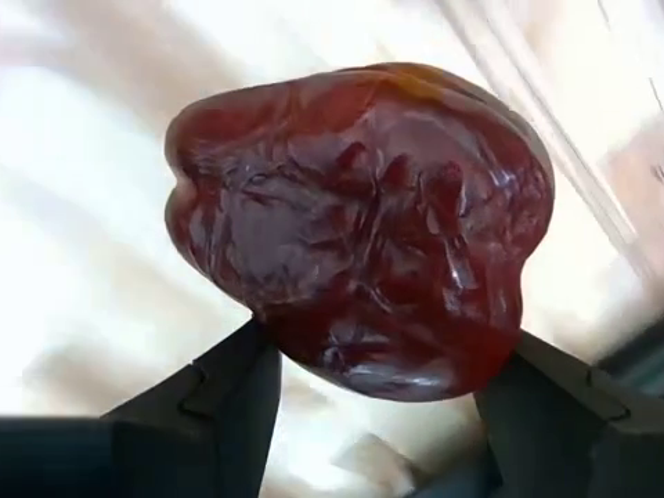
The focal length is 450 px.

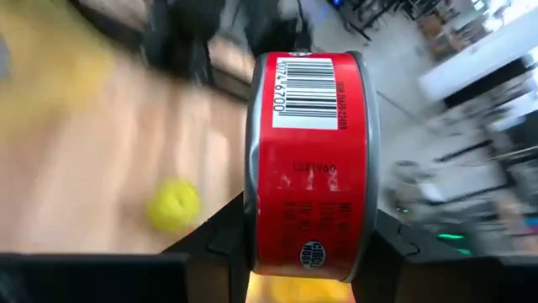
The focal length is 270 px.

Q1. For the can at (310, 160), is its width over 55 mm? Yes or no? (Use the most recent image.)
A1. No.

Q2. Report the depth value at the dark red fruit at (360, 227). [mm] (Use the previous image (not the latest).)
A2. 78 mm.

